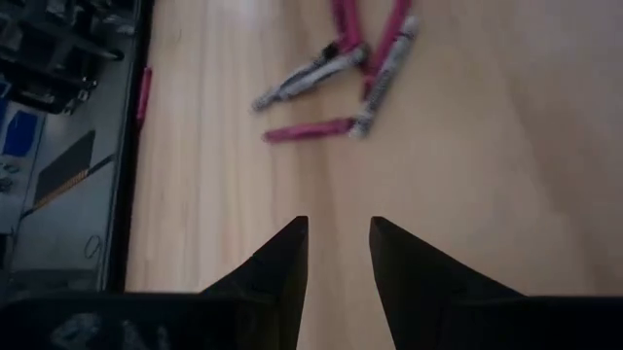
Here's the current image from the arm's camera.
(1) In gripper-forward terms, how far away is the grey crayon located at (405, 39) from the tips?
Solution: ~11.6 centimeters
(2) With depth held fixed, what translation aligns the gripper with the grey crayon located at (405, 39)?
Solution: 4.6 centimeters to the right; 7.0 centimeters up
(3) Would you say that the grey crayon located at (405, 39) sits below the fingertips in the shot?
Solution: no
